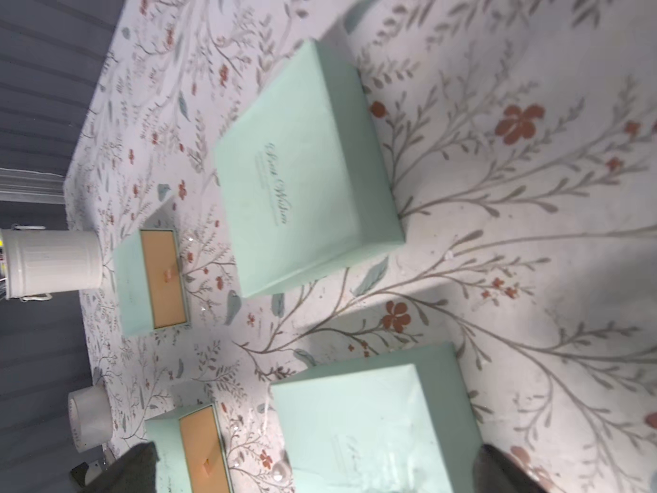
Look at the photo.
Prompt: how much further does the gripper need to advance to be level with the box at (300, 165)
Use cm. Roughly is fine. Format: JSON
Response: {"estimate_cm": 9}

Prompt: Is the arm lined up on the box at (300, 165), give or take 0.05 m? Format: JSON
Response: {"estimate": false}

